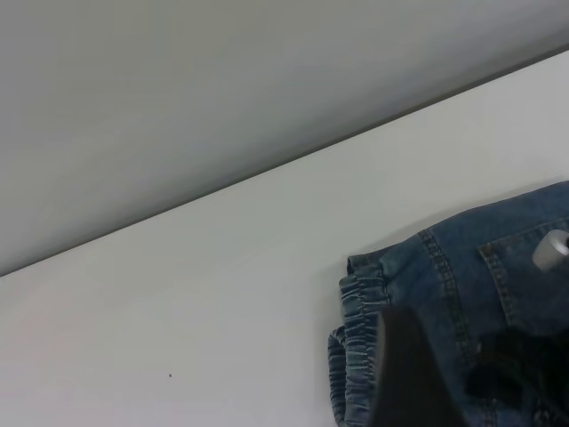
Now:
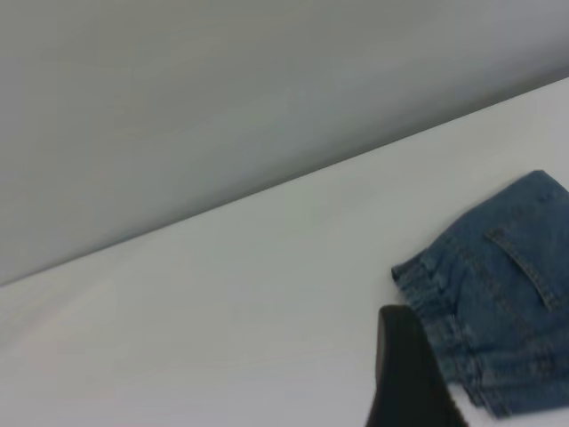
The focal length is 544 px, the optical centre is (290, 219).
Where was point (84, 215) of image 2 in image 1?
out of view
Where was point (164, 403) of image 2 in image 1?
out of view
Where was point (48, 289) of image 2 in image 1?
out of view
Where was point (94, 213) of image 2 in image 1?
out of view
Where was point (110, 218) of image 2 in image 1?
out of view
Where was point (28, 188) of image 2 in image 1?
out of view
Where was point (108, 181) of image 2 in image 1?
out of view
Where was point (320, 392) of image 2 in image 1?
out of view
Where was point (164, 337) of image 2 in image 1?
out of view
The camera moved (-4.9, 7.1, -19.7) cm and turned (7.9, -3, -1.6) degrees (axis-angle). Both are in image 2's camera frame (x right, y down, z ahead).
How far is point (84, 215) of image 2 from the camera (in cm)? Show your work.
Match in image 1: out of view, so can't triangulate
Depth ≈ 56.9 cm
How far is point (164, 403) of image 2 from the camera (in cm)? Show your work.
Match in image 1: out of view, so can't triangulate
Depth ≈ 47.8 cm
